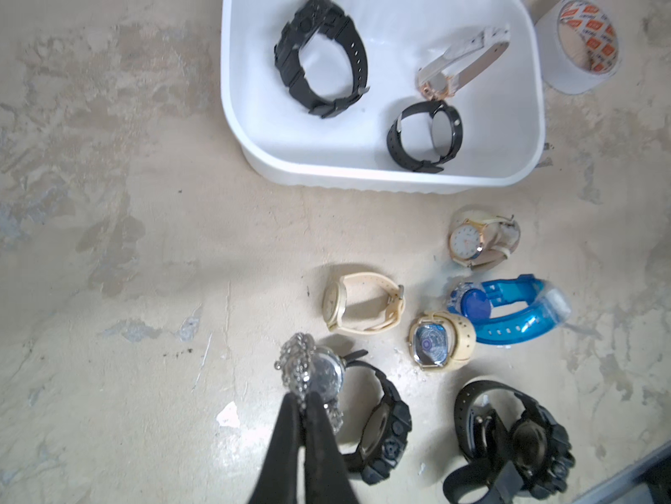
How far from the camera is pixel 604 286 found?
32.2 cm

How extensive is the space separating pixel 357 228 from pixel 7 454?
289 mm

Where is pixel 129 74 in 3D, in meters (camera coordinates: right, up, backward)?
(-0.165, 0.133, -0.204)

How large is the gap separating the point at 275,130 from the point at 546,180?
0.916ft

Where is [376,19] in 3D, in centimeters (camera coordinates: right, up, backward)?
(3.5, 19.5, -25.2)

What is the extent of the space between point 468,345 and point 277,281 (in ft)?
0.484

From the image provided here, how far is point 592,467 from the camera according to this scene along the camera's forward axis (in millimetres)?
298

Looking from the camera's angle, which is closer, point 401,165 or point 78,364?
point 78,364

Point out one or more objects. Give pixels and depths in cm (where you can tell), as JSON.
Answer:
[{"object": "tape roll", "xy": [581, 47], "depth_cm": 34.6}, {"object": "silver watch", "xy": [313, 370]}]

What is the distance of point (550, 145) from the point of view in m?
0.320

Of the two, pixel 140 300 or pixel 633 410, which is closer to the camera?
pixel 140 300

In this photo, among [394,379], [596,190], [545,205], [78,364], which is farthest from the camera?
[596,190]

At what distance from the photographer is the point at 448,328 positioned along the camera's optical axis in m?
0.223

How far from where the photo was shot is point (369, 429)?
221 millimetres

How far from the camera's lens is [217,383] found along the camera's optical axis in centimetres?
20.7

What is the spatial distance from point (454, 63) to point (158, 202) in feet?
0.916

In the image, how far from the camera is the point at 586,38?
346 millimetres

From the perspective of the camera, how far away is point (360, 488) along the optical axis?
232mm
